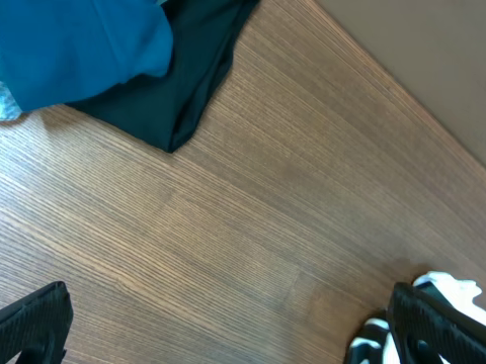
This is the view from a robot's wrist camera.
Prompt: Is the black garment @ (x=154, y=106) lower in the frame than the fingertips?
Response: No.

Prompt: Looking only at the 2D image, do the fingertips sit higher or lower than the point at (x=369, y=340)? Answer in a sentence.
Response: In the 2D image, the fingertips appear higher than the point at (x=369, y=340).

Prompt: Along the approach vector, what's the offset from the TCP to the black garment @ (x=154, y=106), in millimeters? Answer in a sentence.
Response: The approach depth from the fingertips to the black garment @ (x=154, y=106) is about 198 millimeters.

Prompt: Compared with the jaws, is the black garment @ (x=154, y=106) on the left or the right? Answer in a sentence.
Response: The black garment @ (x=154, y=106) is positioned to the gripper's left.

